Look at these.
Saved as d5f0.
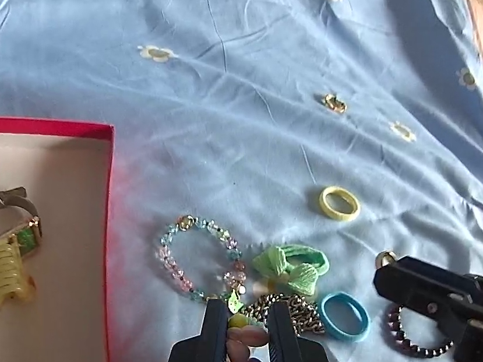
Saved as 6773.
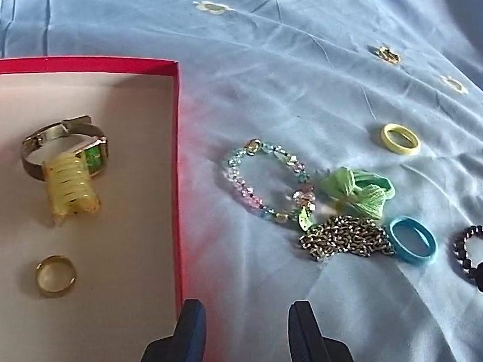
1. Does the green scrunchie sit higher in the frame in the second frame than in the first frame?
yes
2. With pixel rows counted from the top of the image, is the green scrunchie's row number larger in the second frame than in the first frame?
no
